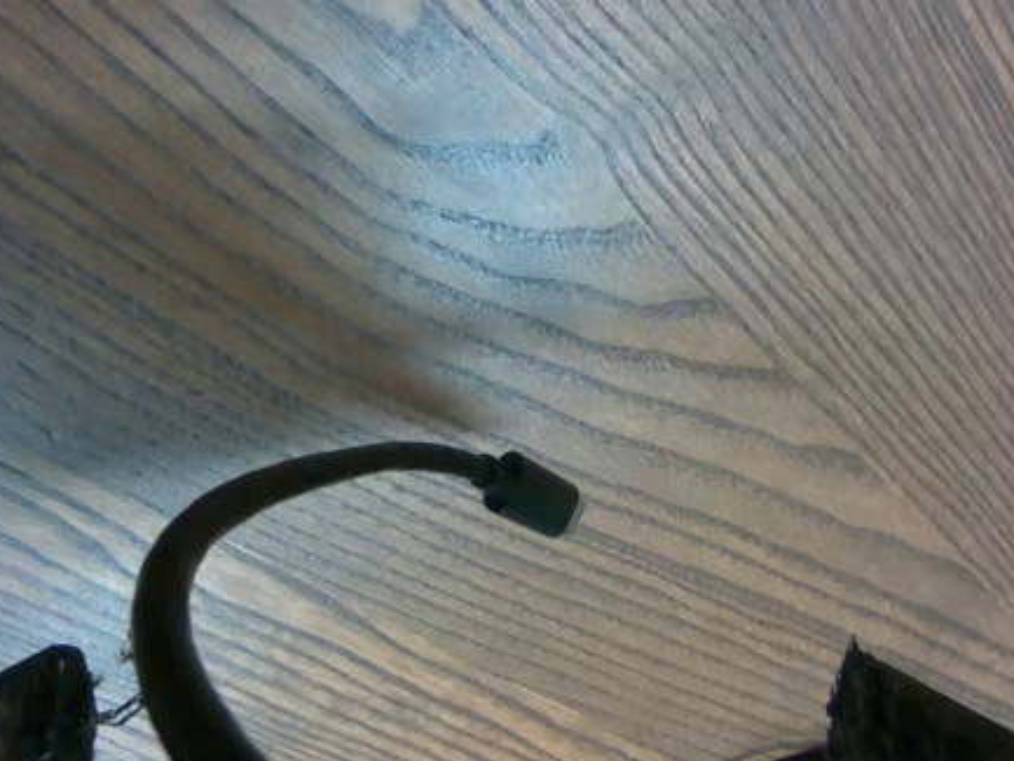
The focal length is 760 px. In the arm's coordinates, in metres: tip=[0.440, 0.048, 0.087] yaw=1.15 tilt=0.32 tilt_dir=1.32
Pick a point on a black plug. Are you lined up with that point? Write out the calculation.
Black plug: pixel (530, 495)
Spot straight below the gripper: (342, 413)
Error right in the picture ≈ 0.048 m
Error up in the picture ≈ -0.028 m
Picture right, in the arm's axes = (cos(yaw), sin(yaw)) = (cos(1.15), sin(1.15)) = (0.408, 0.913)
Picture up, in the arm's axes = (-sin(yaw), cos(yaw)) = (-0.913, 0.408)
Move = error right × picture right + error up × picture up = 0.048 × (0.408, 0.913) + (-0.028) × (-0.913, 0.408) = (0.045, 0.032) m
New position = tip + move = (0.440, 0.048) + (0.045, 0.032) = (0.485, 0.080) m
Distance to move = √(0.045² + 0.032²) = 0.055 m
Lined up (within 0.02 m)? 0.055 ≥ 0.02, so no
